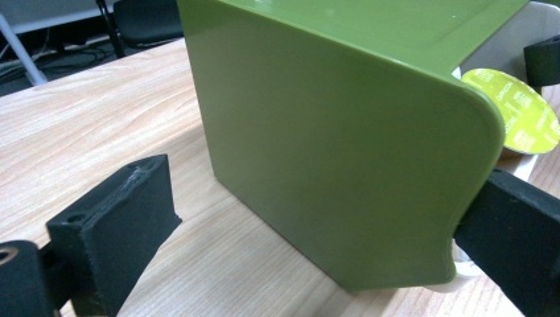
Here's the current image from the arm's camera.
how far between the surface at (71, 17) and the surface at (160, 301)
180.2 centimetres.
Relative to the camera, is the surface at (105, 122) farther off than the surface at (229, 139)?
Yes.
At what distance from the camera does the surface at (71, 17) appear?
143.6 centimetres.
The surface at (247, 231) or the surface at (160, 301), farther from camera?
The surface at (247, 231).
